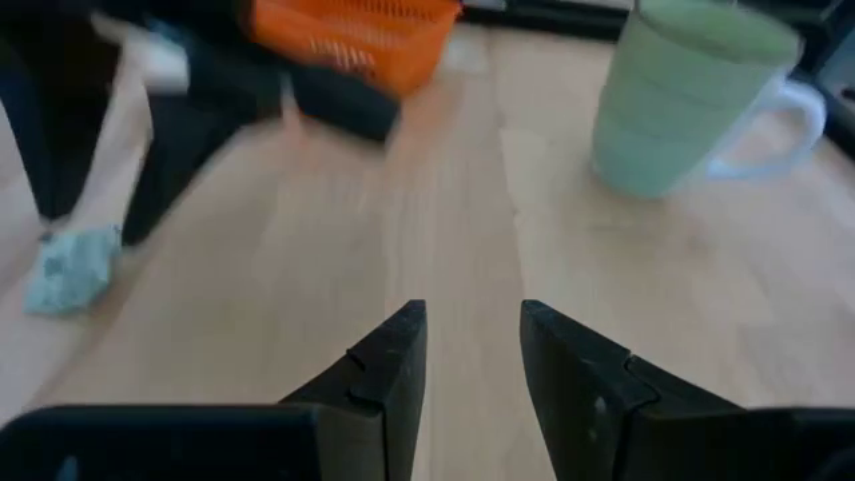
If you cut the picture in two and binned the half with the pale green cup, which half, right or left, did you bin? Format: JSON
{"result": "right"}
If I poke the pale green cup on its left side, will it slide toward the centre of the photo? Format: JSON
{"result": "no"}
